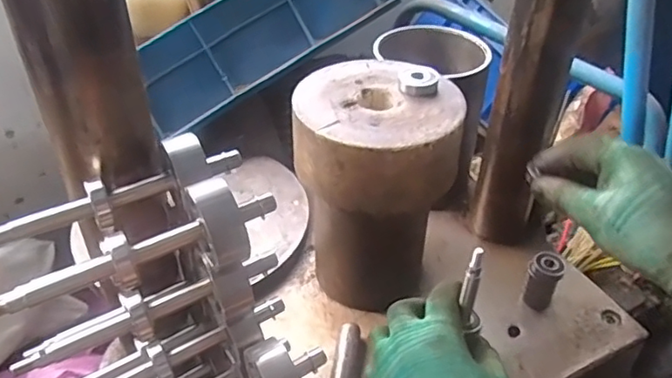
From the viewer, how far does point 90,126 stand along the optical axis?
1.139ft

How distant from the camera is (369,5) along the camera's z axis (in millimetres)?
758

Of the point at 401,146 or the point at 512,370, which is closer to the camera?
the point at 401,146

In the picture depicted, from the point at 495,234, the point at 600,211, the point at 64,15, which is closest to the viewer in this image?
the point at 64,15

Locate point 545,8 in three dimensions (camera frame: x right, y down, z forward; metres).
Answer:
(0.182, -0.157, 0.495)

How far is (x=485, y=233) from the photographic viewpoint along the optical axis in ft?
2.19

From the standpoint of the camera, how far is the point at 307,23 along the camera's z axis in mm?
736

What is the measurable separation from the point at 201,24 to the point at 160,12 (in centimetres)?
12.6

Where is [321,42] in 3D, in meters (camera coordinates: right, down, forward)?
(-0.019, -0.195, 0.752)

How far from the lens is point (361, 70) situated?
1.748 feet

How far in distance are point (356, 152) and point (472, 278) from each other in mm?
129

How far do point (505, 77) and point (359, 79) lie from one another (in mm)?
152

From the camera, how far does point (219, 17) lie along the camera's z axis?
0.70 meters

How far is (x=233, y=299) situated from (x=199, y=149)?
9.6 cm

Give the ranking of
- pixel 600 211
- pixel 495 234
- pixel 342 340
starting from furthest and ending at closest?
pixel 495 234 → pixel 342 340 → pixel 600 211

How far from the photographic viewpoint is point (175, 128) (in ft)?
2.37

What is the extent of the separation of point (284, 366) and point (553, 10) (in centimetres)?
36.8

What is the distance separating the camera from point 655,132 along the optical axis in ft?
2.36

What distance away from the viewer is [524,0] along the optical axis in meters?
0.51

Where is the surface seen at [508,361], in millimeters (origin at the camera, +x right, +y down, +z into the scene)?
(163, 162, 554)

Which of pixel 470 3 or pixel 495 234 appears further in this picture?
pixel 470 3

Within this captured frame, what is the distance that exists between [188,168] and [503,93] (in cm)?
34.8
